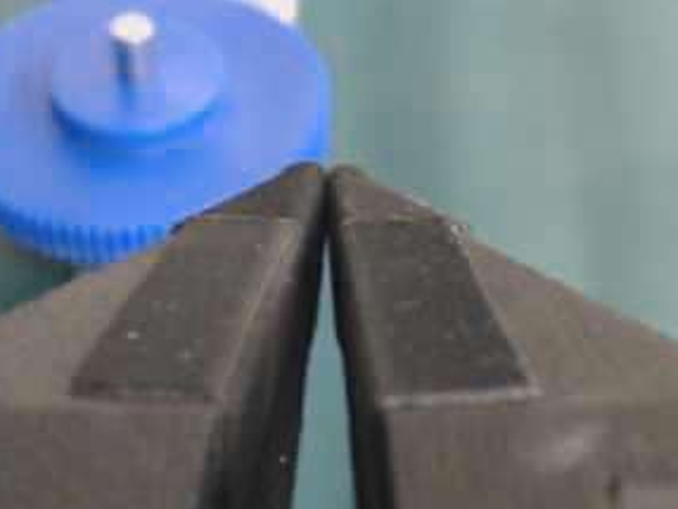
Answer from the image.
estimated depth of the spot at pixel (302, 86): 18.1 inches.
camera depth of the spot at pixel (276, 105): 17.8 inches.
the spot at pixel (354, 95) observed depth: 22.3 inches.
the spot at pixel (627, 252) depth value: 20.4 inches.
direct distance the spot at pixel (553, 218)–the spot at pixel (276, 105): 4.9 inches.
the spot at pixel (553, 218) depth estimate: 20.8 inches.
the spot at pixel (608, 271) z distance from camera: 20.1 inches.
